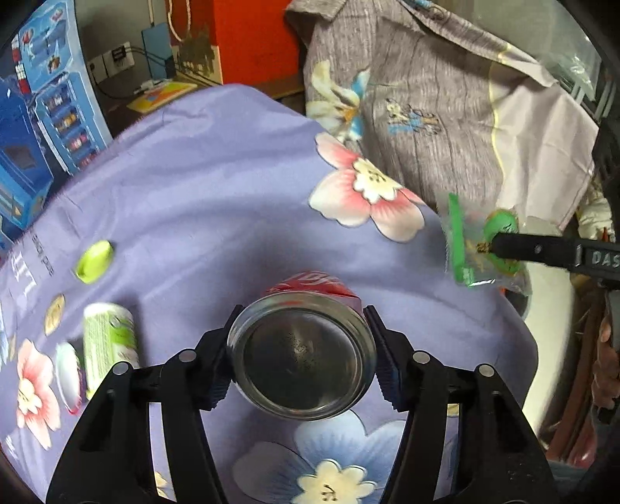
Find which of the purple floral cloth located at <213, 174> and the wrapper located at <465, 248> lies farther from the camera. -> The purple floral cloth is further away.
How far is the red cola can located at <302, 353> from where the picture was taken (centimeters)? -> Approximately 7.9cm.
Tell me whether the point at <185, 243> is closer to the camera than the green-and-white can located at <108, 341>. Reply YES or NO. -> NO
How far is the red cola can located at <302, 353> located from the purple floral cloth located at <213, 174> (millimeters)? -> Just about 240mm.
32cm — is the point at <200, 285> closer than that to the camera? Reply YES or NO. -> YES
